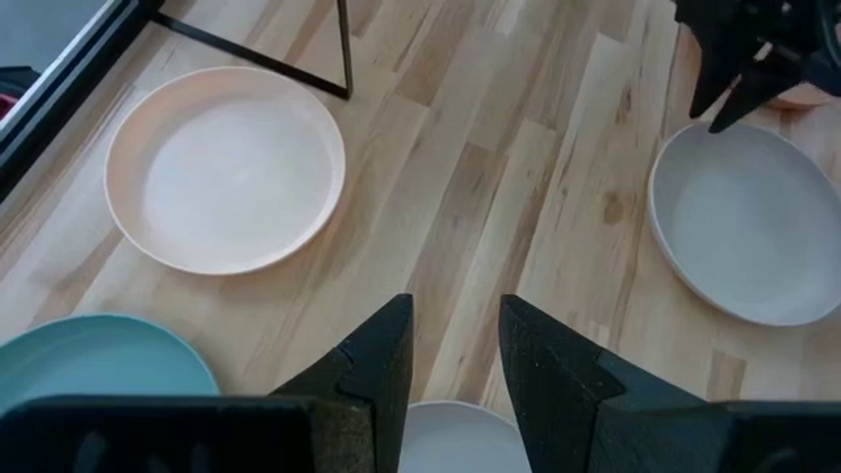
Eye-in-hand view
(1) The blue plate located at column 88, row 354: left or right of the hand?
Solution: left
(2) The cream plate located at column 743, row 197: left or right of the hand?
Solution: right
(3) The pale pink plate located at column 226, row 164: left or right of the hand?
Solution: left
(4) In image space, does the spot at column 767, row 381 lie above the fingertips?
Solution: no
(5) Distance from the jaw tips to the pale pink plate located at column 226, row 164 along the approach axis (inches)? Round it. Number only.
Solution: 11
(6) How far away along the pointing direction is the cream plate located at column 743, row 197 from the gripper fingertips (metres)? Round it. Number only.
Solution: 0.32
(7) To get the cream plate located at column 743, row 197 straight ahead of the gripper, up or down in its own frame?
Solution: down
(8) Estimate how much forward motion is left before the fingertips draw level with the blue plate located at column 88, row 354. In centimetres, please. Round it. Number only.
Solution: 16
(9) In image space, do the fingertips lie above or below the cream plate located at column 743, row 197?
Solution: below
